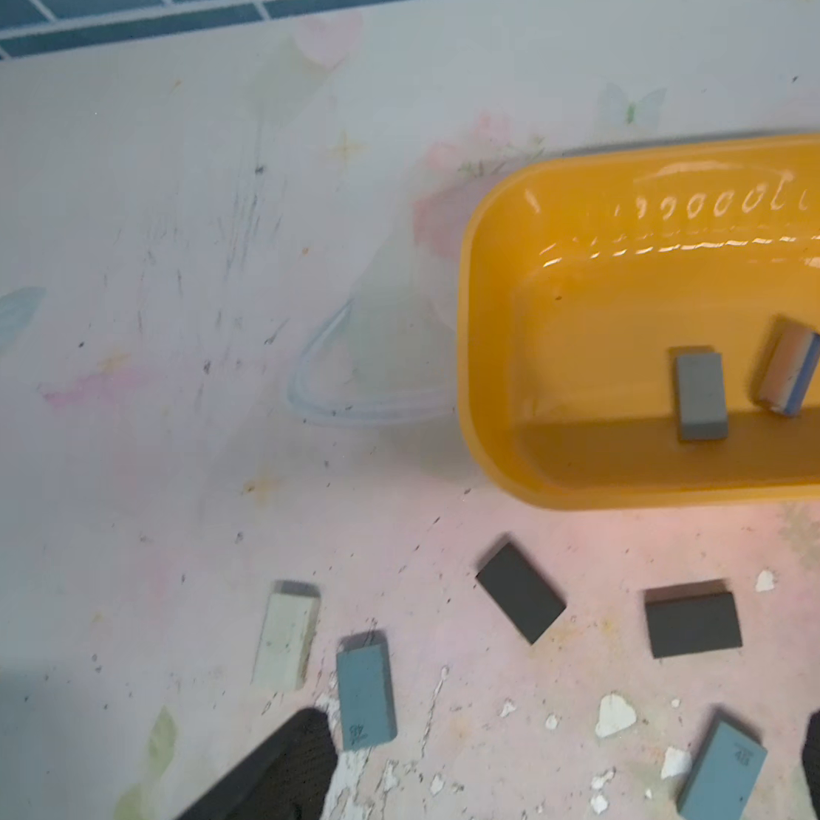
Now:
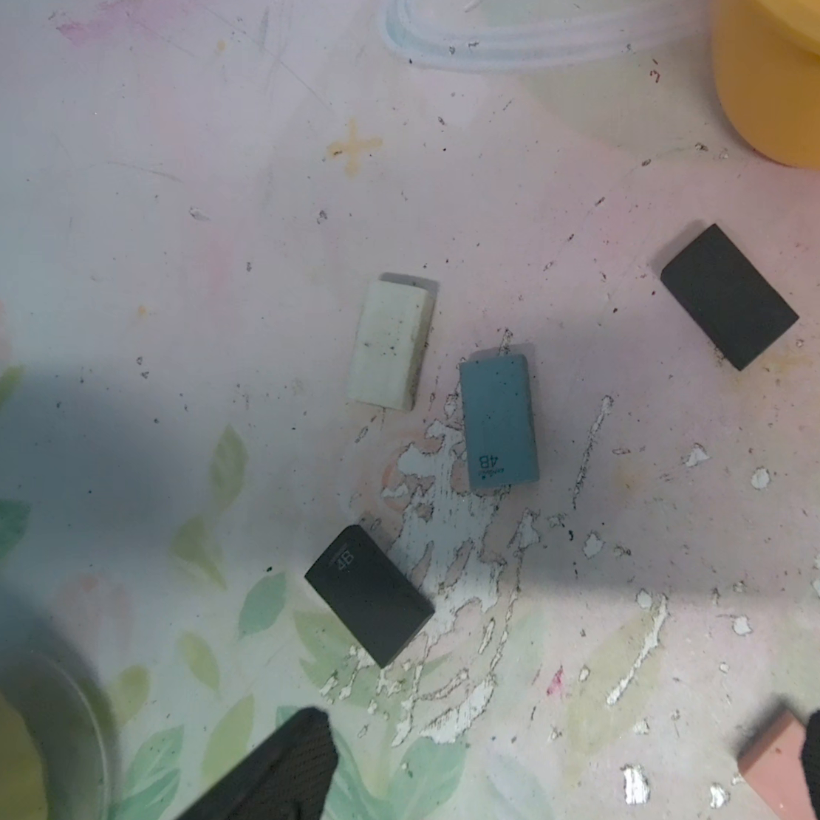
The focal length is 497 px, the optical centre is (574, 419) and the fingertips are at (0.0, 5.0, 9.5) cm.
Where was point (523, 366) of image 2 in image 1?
[383, 650]
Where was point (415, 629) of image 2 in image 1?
out of view
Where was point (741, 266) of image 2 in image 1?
[527, 571]
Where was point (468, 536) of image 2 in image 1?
[346, 785]
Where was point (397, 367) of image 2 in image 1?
[290, 660]
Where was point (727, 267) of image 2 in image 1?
[517, 572]
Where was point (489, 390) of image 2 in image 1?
[358, 673]
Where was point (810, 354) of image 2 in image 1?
[580, 627]
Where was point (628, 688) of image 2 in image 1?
out of view
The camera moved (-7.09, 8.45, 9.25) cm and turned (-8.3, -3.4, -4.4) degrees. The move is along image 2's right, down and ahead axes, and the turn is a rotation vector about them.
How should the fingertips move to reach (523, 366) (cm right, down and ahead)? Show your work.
Same point in image 1: (383, 650)
Lens distortion: small, but non-square pixels can throw off triangulation
Depth ≈ 18.1 cm
Right of the camera = (x − centre x) × depth / focal length = (523 − 574) × 18.1 / 497 = -1.9 cm
Down from the camera = (y − centre y) × depth / focal length = (366 − 419) × 18.1 / 497 = -1.9 cm
From the fingertips = (right, down, depth) − fingertips = (-1.9, -1.9, 18.1) − (0.0, 5.0, 9.5) = (-1.9, -6.9, 8.6) cm
Between the fingers? no
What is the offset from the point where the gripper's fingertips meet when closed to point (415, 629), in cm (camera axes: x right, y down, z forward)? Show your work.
Same point in image 1: out of view, so can't triangulate
Depth ≈ 17.6 cm
Right of the camera ≈ -5.6 cm
Down from the camera ≈ 6.9 cm
From the fingertips = (right, down, depth) − fingertips = (-5.6, 6.9, 17.6) − (0.0, 5.0, 9.5) = (-5.6, 1.9, 8.1) cm
Between the fingers? no
